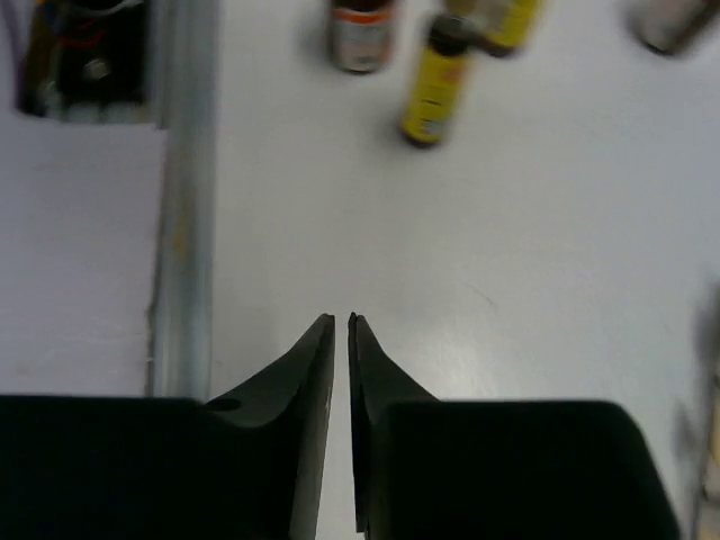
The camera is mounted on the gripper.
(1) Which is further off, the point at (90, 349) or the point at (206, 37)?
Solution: point at (206, 37)
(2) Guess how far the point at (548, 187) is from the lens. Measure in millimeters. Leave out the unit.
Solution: 353
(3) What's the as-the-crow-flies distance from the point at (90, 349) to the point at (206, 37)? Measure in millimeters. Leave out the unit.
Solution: 274
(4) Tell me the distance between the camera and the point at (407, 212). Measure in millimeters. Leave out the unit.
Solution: 343
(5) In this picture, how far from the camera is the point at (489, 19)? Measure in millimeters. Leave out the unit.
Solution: 373
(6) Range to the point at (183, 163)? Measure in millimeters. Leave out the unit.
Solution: 346
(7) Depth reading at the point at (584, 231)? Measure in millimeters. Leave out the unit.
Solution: 344
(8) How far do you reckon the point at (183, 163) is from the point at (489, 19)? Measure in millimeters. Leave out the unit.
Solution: 284
